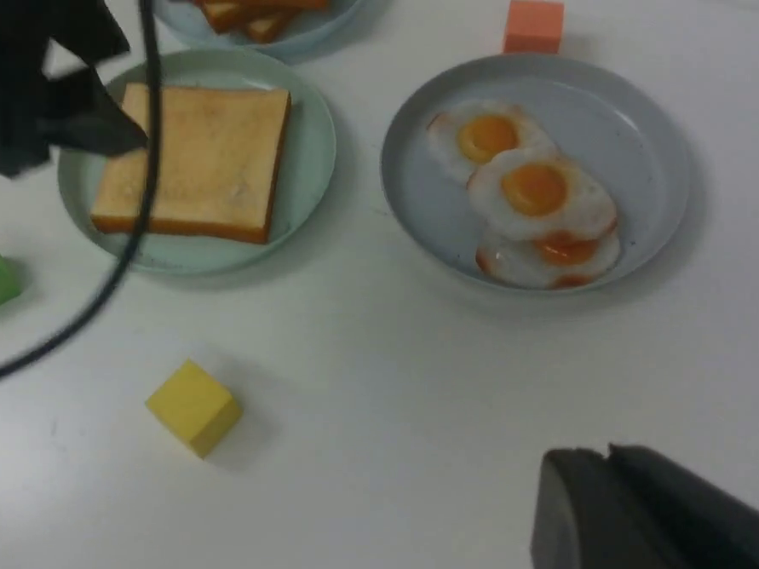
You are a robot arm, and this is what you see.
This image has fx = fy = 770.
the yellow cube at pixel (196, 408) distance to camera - 41.6 cm
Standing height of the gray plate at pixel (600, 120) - 1.7 cm
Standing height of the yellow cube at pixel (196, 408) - 3.5 cm
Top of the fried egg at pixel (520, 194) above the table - 2.1 cm
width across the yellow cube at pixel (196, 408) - 4.3 cm
